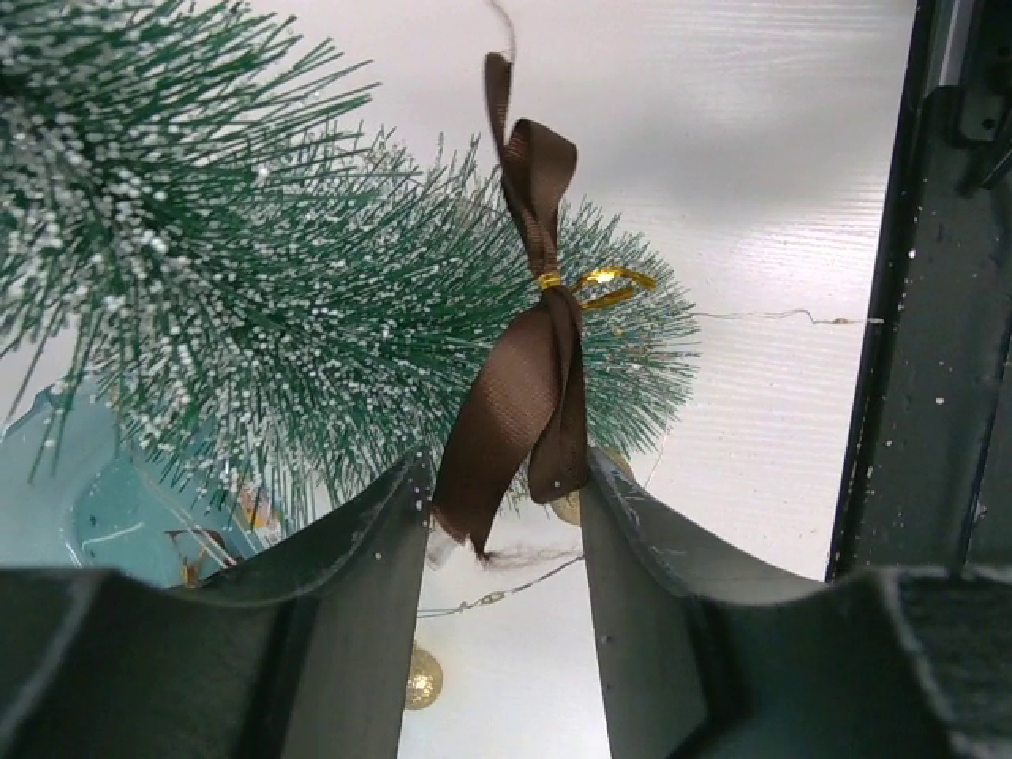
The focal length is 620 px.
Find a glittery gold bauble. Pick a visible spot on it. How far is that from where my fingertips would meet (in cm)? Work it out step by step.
Where the fingertips would meet: at (503, 457), depth ≈ 14.9 cm
Glittery gold bauble: at (427, 672), depth ≈ 43.3 cm
Forward = object depth - fingertip depth = 43.3 - 14.9 = 28.4 cm
Right of the fingertips ≈ -5.7 cm
Down from the fingertips ≈ 18.6 cm
Distance = √(forward² + right² + down²) = √(28.4² + (-5.7)² + 18.6²) = 34.4 cm
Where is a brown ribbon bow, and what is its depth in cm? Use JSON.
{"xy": [525, 404], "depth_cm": 13.6}
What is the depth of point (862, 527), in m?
0.381
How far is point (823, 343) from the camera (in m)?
0.383
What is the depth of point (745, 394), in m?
0.395
